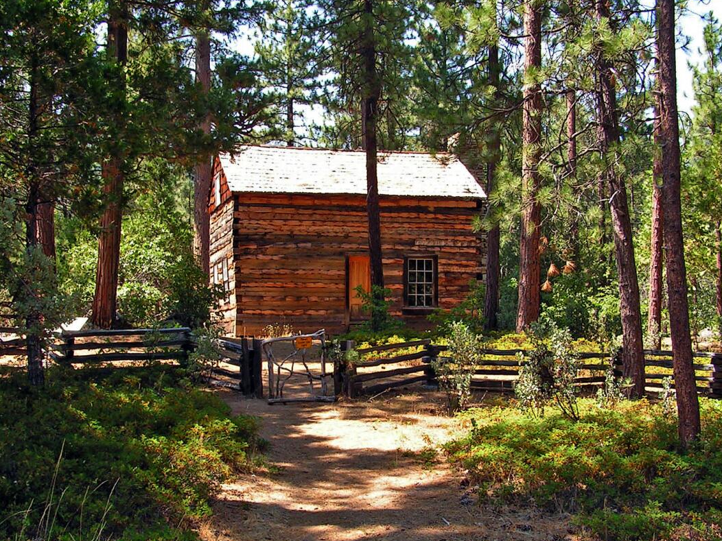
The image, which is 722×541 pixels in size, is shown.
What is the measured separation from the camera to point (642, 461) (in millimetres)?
7378

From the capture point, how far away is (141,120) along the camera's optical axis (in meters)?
13.4

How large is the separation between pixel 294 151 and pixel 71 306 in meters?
17.9

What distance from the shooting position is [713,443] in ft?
26.1

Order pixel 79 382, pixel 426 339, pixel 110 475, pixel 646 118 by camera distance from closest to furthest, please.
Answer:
pixel 110 475, pixel 646 118, pixel 79 382, pixel 426 339

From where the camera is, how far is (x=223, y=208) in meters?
24.6

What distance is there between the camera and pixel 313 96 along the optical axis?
30368 mm

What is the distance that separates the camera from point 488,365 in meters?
13.1

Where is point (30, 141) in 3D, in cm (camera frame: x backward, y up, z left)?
(-1022, 184, 470)

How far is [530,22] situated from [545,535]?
1300 cm

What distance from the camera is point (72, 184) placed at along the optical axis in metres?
11.2

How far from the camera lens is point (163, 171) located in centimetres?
1682

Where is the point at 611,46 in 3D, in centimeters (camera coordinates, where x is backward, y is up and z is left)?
(-912, 285, -319)

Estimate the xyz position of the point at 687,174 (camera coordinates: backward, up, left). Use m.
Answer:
(-22.21, 2.98, -10.11)

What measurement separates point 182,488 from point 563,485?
149 inches

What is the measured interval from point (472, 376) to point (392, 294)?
10409 millimetres

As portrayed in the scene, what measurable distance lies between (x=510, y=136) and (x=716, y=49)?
10.2 metres

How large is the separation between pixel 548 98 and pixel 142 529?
450 inches

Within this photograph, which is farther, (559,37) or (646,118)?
(559,37)

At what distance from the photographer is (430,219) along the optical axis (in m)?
23.6

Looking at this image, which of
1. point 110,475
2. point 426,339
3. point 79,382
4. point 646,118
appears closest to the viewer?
point 110,475

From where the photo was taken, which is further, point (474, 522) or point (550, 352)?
point (550, 352)

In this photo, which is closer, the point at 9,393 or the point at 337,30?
the point at 9,393
